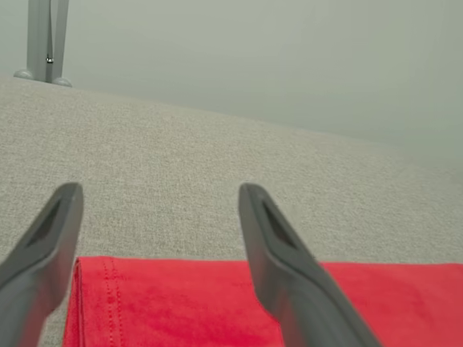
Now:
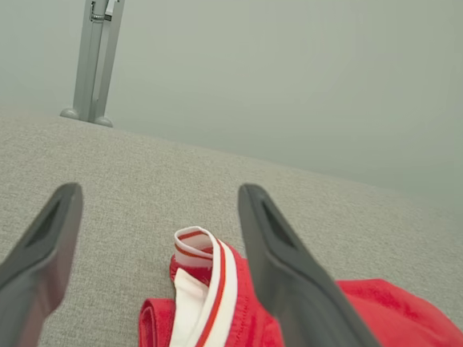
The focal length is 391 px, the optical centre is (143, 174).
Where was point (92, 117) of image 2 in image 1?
[49, 78]
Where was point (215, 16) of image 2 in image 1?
out of view
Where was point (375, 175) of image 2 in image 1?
[344, 126]
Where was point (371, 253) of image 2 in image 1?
[338, 204]
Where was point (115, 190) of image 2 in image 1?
[61, 151]
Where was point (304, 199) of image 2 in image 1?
[269, 151]
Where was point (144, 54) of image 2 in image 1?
[100, 7]
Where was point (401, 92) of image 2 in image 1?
[370, 39]
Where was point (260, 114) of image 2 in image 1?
[226, 67]
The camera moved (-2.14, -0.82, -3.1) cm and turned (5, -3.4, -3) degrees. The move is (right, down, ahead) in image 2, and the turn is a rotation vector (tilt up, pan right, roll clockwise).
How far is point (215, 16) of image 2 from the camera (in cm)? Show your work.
Match in image 1: out of view, so can't triangulate
Depth ≈ 66.6 cm
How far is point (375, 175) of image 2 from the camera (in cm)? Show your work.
Match in image 1: (344, 126)
Lens distortion: small
Without the rotation = (344, 126) rotated by (-5, 3.4, 3) degrees = (374, 171)
Parallax in y = 171 - 175 = -4 px, too small to triangulate
Depth ≈ 77.1 cm
